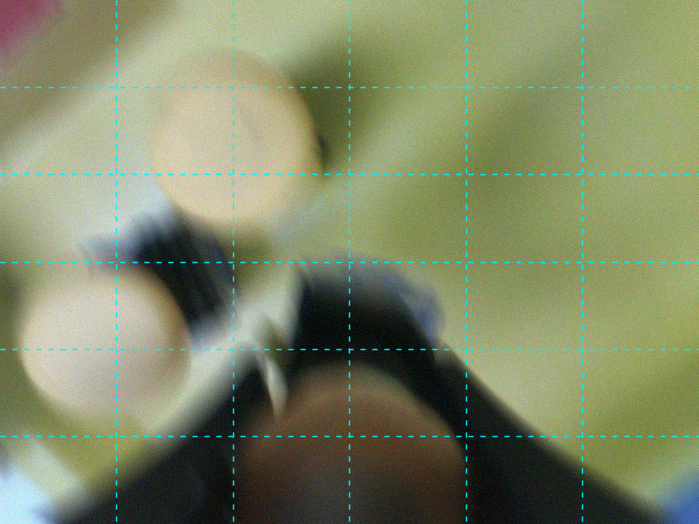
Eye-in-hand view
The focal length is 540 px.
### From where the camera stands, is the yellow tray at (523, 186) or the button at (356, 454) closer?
The button

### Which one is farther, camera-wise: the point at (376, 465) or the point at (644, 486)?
The point at (644, 486)

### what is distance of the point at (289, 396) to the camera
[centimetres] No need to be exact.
Around 9 centimetres

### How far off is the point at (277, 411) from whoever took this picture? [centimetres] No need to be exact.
Around 8 centimetres

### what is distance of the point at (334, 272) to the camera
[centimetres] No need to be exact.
Around 14 centimetres

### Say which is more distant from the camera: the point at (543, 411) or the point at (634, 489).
The point at (543, 411)

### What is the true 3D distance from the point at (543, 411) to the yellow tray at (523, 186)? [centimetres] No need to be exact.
Around 9 centimetres

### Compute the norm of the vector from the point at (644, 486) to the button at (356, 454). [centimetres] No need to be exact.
Around 16 centimetres

